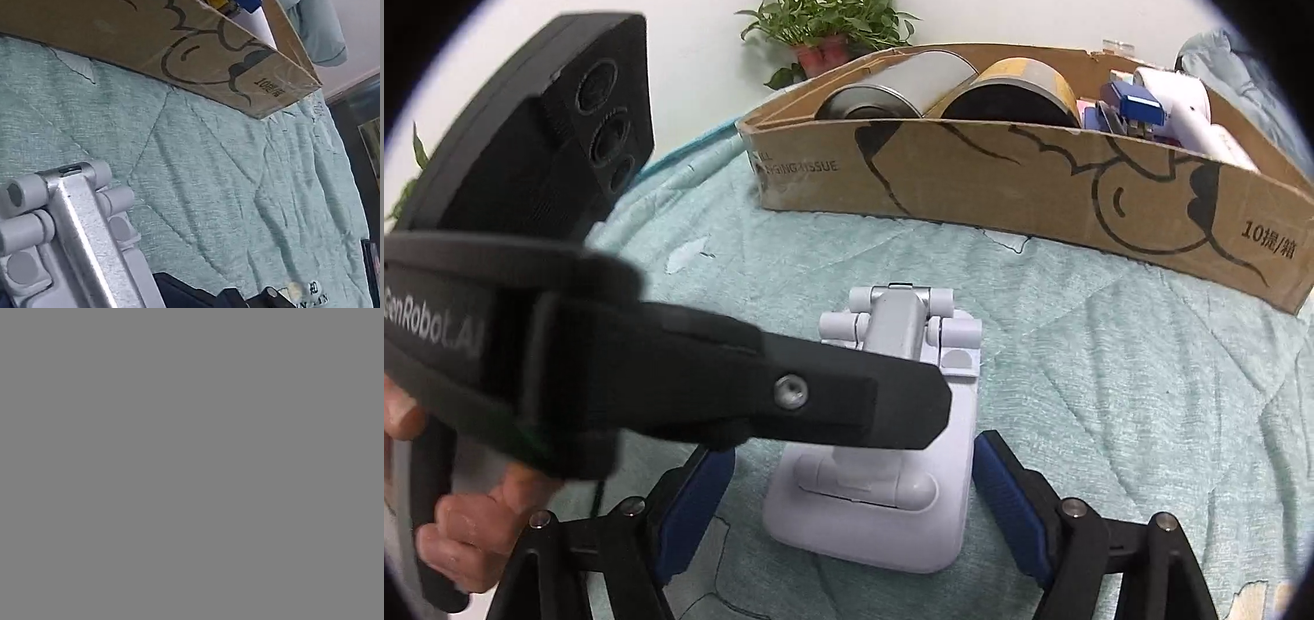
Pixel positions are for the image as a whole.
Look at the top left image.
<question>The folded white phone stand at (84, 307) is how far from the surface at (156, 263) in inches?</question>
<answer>I'd say 2.6 inches.</answer>
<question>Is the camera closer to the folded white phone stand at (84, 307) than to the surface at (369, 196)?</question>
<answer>Yes</answer>
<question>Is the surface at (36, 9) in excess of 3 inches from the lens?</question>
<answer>Yes</answer>
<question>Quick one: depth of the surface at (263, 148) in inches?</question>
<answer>13.1 inches, roughly.</answer>
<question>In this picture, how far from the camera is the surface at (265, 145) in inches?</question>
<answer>Its depth is about 13.5 inches.</answer>
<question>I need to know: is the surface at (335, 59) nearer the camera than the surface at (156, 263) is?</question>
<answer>No</answer>
